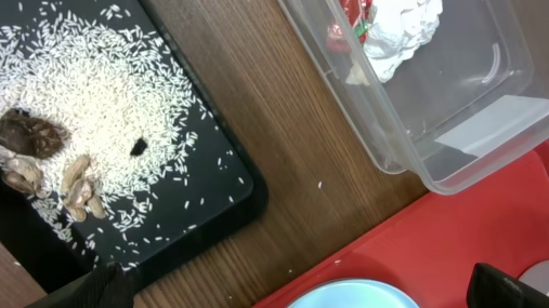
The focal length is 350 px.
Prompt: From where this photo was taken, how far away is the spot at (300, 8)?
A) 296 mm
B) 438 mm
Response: A

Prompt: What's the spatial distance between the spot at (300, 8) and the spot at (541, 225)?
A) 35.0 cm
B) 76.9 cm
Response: A

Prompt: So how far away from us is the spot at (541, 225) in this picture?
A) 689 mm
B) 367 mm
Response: B

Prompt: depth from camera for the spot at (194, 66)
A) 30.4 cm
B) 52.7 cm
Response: A

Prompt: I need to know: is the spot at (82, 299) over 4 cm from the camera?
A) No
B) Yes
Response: B

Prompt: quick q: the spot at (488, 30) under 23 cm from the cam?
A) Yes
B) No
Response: B

